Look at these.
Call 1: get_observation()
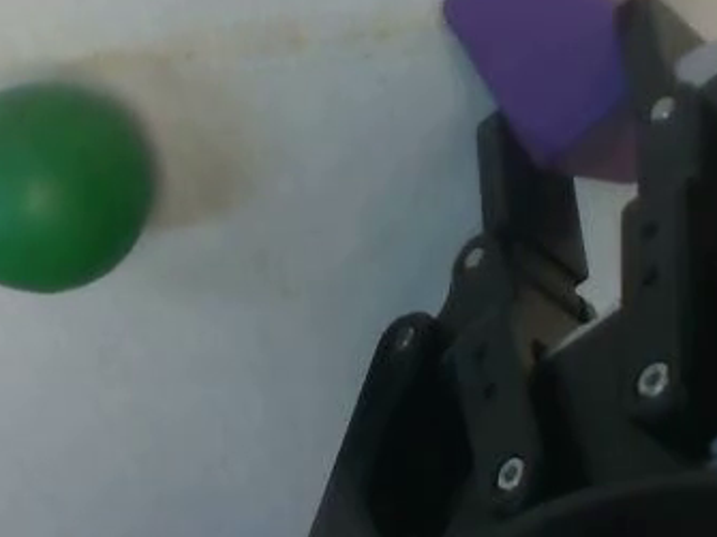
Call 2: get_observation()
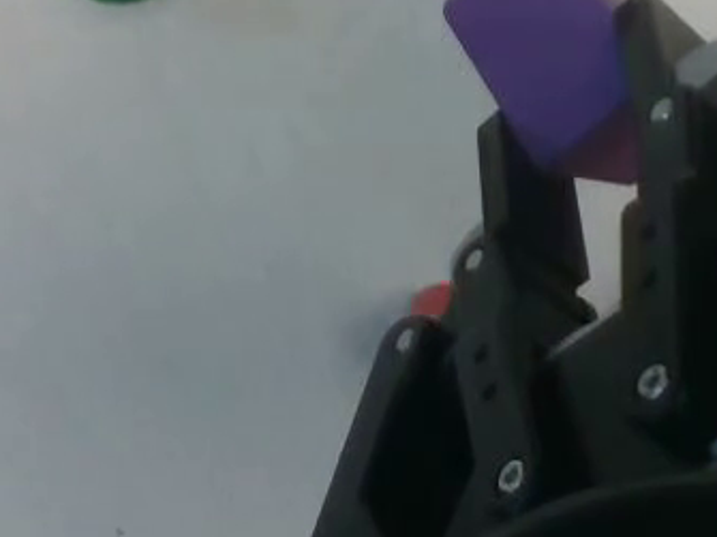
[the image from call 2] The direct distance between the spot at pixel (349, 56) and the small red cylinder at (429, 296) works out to 3.6 in.
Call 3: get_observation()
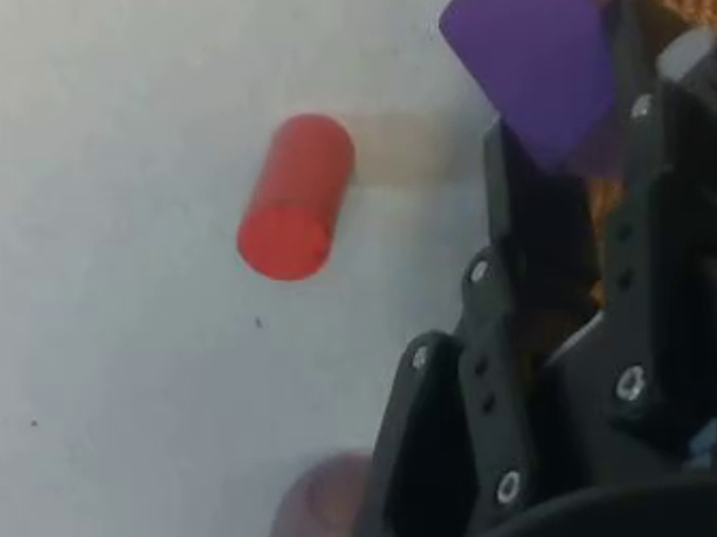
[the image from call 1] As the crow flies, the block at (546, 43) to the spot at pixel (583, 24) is 0.3 in.
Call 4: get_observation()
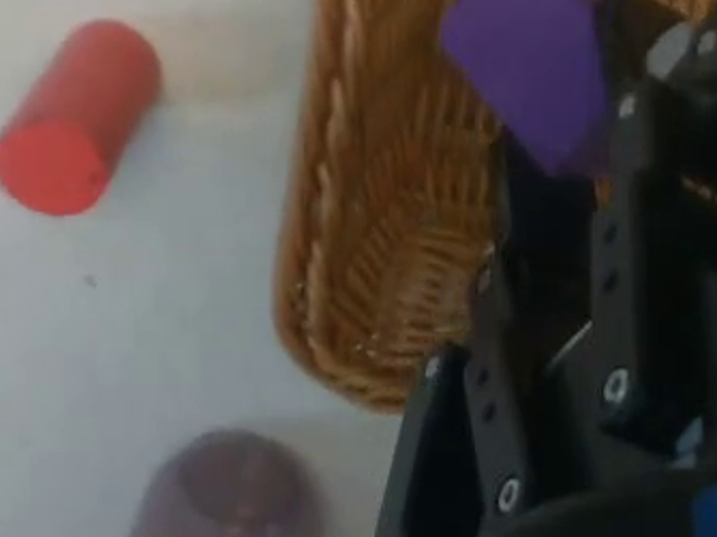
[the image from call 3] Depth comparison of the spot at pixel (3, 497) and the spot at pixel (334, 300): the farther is the spot at pixel (3, 497).
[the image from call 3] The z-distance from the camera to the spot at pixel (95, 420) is 21.1 in.
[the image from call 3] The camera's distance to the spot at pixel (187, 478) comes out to 21.6 in.
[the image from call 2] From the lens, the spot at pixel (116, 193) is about 17.6 in away.
